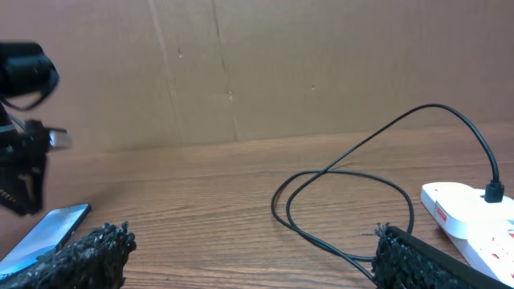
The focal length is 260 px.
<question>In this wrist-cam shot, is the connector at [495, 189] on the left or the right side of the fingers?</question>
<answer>My answer: right.</answer>
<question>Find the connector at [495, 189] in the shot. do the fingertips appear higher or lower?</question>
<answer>The fingertips are lower in the shot.</answer>
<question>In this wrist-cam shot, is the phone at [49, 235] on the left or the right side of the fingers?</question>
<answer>My answer: left.</answer>
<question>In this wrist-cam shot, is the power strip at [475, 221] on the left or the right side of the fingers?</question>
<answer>My answer: right.</answer>
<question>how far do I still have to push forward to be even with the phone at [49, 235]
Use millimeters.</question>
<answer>About 227 mm, forward only.</answer>
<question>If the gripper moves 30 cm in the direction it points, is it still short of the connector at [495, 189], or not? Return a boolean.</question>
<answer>false</answer>
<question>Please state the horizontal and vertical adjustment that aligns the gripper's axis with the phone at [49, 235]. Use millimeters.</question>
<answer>The sideways and vertical offset from the gripper's axis to the phone at [49, 235] is 317 mm to the left and 222 mm down.</answer>
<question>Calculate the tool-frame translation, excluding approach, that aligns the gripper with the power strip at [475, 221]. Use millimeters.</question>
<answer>You'd move 219 mm to the right and 106 mm down.</answer>
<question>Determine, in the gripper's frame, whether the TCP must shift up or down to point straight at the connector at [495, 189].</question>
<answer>In the tool frame, the vertical direction toward the connector at [495, 189] is down.</answer>
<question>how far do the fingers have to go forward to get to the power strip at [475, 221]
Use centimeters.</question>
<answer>Close to 13 cm.</answer>
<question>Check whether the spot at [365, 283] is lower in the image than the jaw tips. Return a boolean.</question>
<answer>True.</answer>
